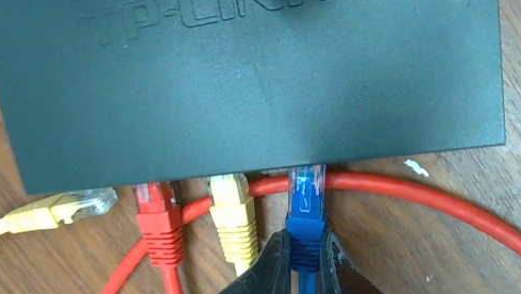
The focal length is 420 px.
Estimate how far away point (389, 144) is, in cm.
11.5
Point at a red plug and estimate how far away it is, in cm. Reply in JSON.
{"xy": [160, 221], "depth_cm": 14.8}
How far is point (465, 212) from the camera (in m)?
0.132
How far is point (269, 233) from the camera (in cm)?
15.8
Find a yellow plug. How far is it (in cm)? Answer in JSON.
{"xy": [233, 213], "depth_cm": 14.2}
